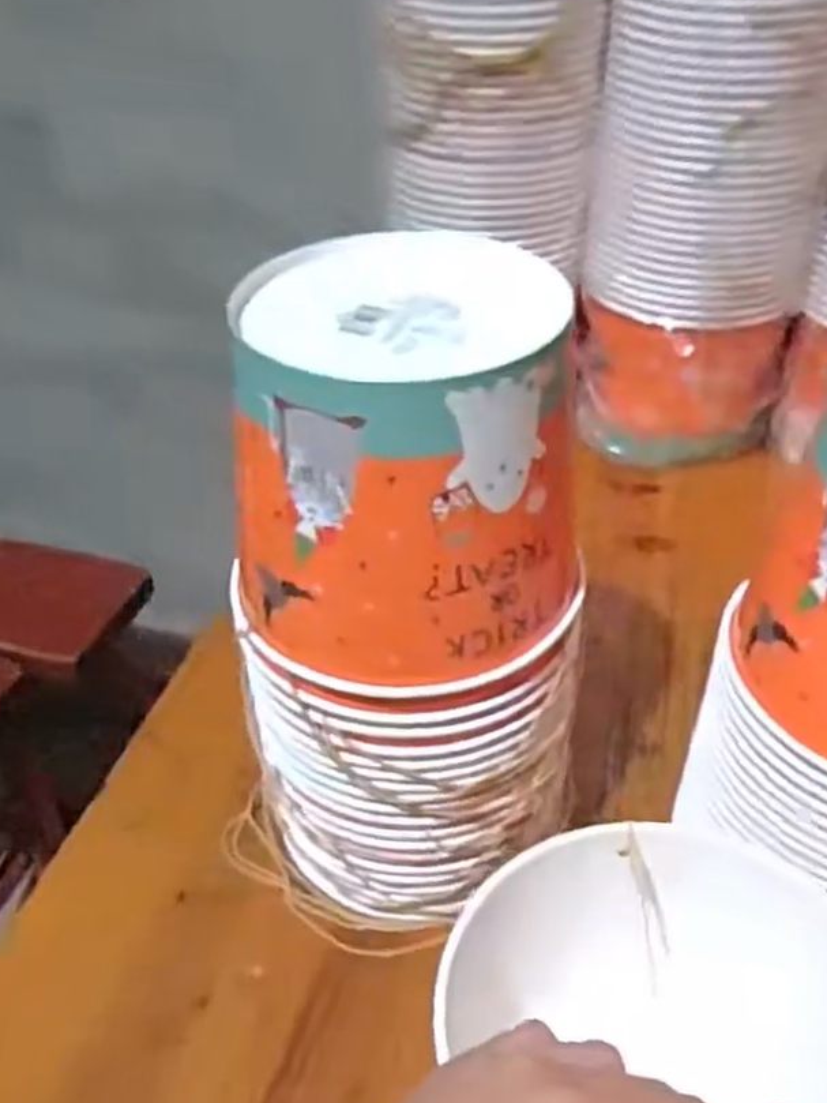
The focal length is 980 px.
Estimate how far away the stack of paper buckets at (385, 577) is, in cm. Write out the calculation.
Opposite edges: (403, 229), (412, 929)
True span ≈ 33.5 cm
Apparent span = √((412 − 403)² + (929 − 229)²) = 700 px
Depth = focal length × true span ÷ apparent span = 980 × 33.5 ÷ 700 = 46.9 cm
